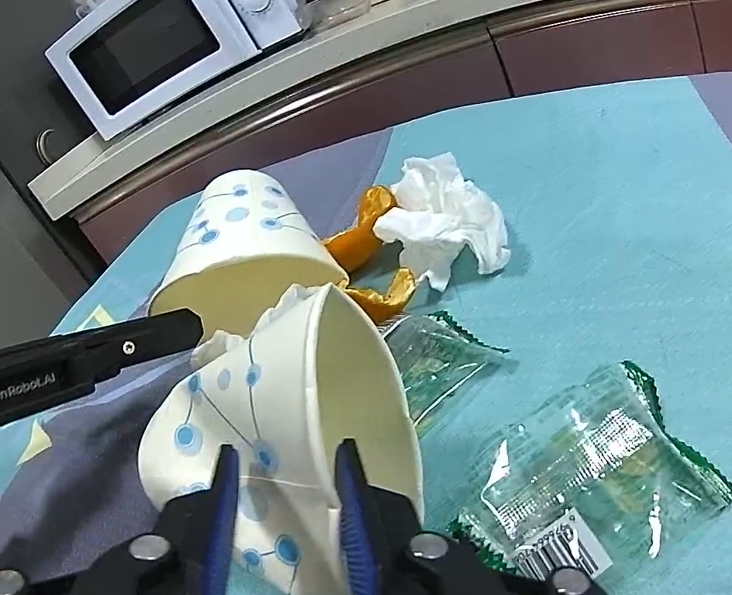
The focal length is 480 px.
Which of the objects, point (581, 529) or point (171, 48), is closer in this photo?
point (581, 529)

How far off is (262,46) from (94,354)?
75.8 cm

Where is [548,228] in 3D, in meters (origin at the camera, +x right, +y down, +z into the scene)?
(0.093, -0.036, 0.227)

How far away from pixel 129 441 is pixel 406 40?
56.7 centimetres

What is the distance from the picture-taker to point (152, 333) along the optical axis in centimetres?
17.4

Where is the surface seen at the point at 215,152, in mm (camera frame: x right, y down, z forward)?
(-211, -215, 647)

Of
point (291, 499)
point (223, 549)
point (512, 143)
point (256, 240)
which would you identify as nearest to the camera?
point (223, 549)

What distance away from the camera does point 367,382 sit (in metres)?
0.142

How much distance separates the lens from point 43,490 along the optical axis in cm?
21.1

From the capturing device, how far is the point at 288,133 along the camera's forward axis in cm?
63.3

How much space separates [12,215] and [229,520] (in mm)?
796

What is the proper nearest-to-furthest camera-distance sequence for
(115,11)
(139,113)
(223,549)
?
1. (223,549)
2. (115,11)
3. (139,113)

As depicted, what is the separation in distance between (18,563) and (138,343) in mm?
152

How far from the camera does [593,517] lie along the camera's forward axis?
0.099m

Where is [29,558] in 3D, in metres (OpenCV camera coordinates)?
(-0.170, 0.134, 0.172)

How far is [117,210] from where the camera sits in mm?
703

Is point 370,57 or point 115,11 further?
point 115,11

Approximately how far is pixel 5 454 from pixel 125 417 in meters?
0.132

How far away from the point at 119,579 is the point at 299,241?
0.157 metres

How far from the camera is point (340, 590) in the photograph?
10.1 cm

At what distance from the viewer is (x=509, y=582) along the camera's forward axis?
7.3cm

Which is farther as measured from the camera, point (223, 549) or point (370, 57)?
point (370, 57)

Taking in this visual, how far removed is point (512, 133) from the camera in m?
0.315
